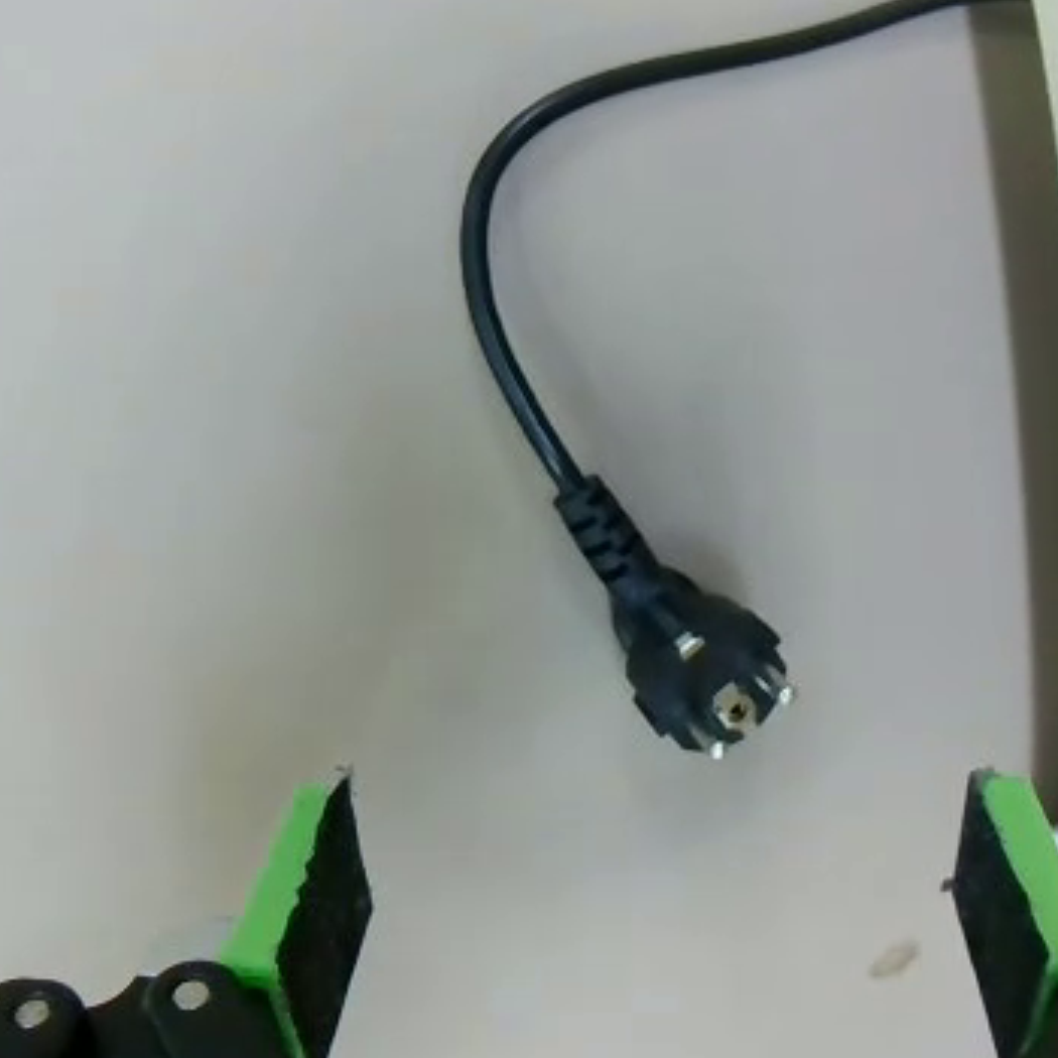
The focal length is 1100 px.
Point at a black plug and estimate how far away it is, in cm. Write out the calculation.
Location: (702, 660)
Endpoints: (572, 537), (760, 725)
Size in pixels = sqrt((760 - 572)^2 + (725 - 537)^2) = 266 px
Actual size: about 6.2 cm
Distance = focal length * actual size / size in pixels = 1100 * 6.2 / 266 = 25.6 cm
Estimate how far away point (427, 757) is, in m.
0.267
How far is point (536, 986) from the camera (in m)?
0.280
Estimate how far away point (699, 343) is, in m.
0.270
